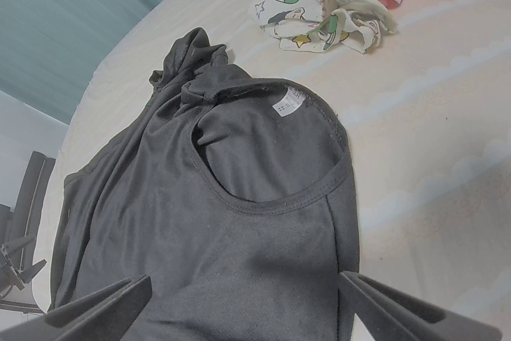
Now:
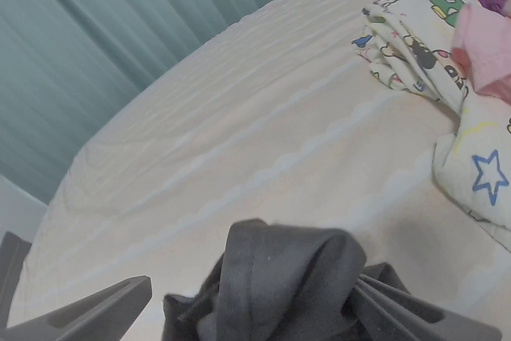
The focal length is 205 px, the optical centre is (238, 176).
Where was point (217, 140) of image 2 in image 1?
[191, 30]
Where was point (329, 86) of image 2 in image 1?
out of view
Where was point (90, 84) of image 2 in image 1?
[105, 9]
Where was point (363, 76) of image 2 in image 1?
out of view
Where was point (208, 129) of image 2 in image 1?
[188, 26]
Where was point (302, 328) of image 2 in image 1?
[188, 61]
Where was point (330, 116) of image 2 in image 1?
[238, 10]
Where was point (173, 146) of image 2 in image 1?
[169, 39]
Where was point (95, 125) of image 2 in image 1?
[110, 46]
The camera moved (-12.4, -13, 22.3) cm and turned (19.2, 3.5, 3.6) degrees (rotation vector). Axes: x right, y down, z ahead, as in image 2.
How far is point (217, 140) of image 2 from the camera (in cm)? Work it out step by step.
Same point in image 1: (191, 30)
Lens distortion: too large to triangulate
Depth ≈ 25.7 cm
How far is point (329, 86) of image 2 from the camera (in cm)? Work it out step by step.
Same point in image 1: out of view, so can't triangulate
Depth ≈ 20.5 cm
